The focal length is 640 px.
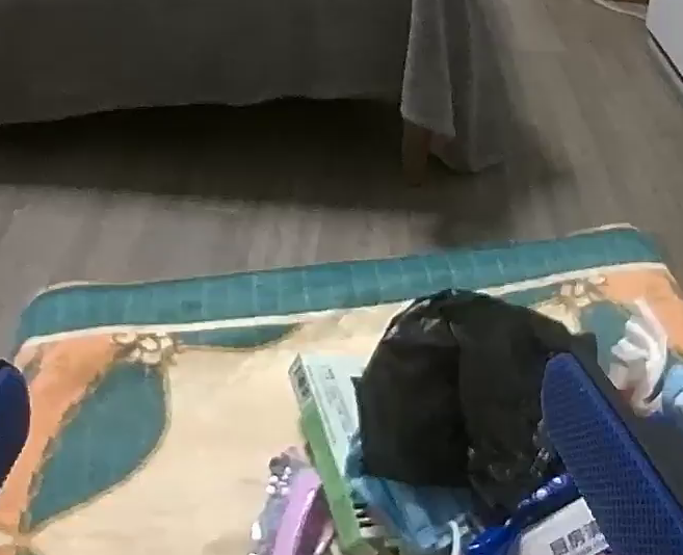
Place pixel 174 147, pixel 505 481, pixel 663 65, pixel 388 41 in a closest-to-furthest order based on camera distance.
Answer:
pixel 505 481
pixel 388 41
pixel 174 147
pixel 663 65

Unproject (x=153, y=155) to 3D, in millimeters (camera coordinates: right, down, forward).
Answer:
(-315, -201, 1029)

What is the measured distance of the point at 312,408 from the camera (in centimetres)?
38.2

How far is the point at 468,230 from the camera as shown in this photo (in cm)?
90.4

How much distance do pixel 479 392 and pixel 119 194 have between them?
0.776 m

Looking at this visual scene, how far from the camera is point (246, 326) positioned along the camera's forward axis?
0.466m

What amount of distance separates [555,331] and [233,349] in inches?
8.72

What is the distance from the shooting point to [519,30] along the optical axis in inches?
54.48

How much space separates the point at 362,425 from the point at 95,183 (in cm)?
80.4

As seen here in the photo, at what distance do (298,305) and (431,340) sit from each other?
172mm

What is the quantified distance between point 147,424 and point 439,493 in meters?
0.202

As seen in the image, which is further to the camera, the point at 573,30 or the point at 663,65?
the point at 573,30

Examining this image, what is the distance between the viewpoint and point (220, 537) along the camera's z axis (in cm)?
35.9

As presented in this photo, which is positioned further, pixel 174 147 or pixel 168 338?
pixel 174 147

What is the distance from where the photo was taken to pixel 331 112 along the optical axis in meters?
1.114

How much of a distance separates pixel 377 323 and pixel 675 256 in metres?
0.605

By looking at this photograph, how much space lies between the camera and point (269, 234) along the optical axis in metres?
0.899

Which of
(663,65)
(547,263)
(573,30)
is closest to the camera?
(547,263)

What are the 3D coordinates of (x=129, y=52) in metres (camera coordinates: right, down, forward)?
(-0.308, -0.323, 0.853)

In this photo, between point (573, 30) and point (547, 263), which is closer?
point (547, 263)

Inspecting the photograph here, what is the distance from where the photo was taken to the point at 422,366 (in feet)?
1.059

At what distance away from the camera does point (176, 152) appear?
3.392 feet

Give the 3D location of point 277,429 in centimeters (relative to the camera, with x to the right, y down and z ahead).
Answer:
(-4.1, 10.1, 41.5)
